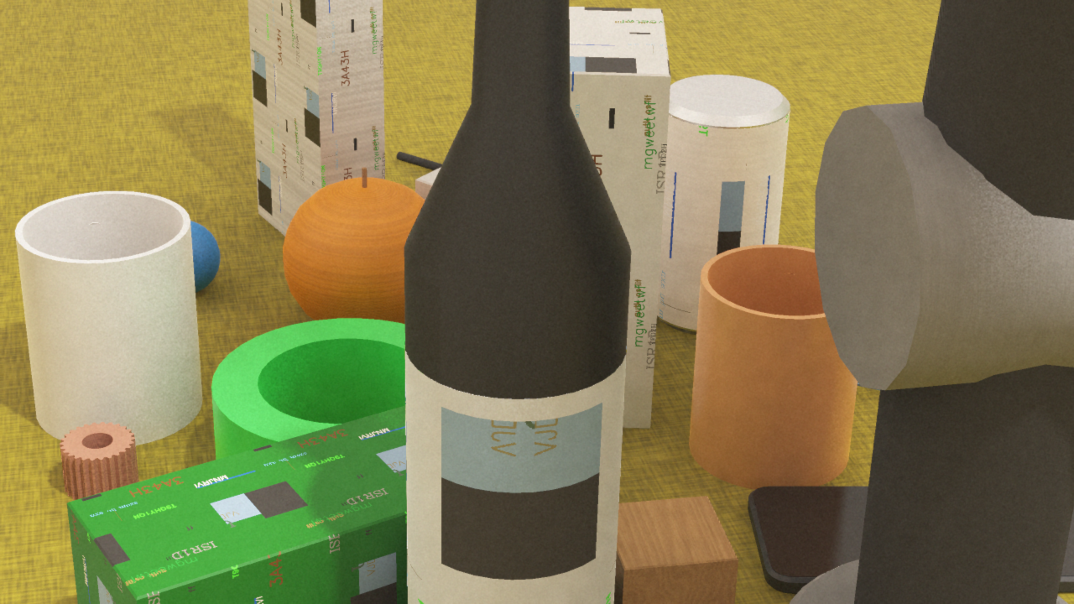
[INFO] distance between the spot at pixel (116,404) and the cube located at (673,554): 28.1 centimetres.
[INFO] distance between the mug located at (111,313) and the can located at (717,181): 30.1 centimetres.
[INFO] distance between the spot at pixel (672,242) and the spot at pixel (523,499): 34.5 centimetres.
[INFO] distance between the spot at pixel (851,271) and the spot at pixel (650,324): 24.9 centimetres.
[INFO] distance between the spot at pixel (790,547) and the spot at pixel (338,356): 22.5 centimetres.
[INFO] the mug located at (111,313) z distance from camera: 82.8 centimetres.
[INFO] nearest pick (the spot at pixel (851,271), the cube located at (673,554)): The spot at pixel (851,271).
[INFO] range to the spot at pixel (523,499): 62.7 centimetres.
